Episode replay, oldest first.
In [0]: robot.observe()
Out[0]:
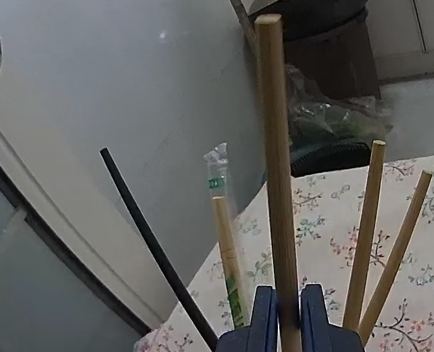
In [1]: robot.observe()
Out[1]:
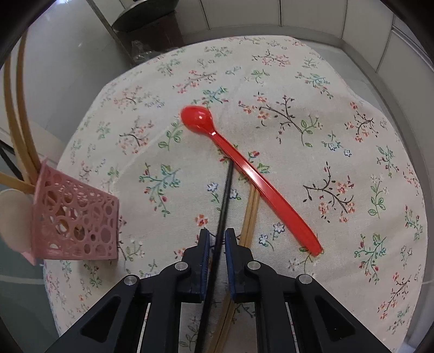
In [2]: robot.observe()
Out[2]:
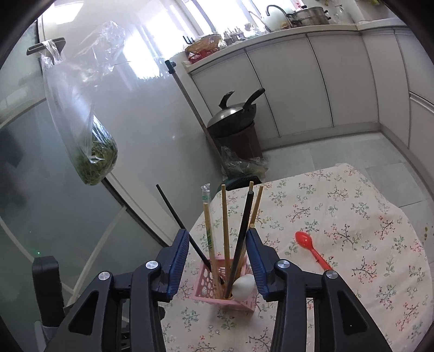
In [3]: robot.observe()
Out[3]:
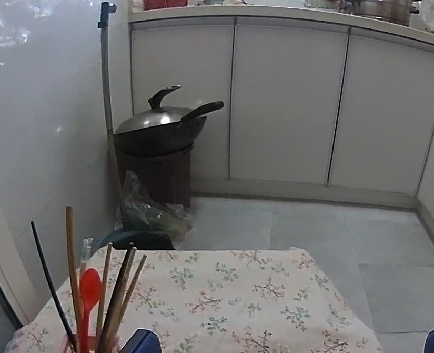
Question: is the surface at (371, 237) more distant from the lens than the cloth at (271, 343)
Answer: yes

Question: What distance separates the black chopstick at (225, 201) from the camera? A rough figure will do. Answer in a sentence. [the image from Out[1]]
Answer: I'd estimate 135 mm.

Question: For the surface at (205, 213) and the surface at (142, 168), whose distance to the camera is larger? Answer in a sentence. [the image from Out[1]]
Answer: The surface at (142, 168) is further away.

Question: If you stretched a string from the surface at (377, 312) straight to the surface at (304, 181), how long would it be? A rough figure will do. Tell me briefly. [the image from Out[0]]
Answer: Just about 324 mm.

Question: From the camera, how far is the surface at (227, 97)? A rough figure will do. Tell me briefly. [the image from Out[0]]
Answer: 848 mm or so.

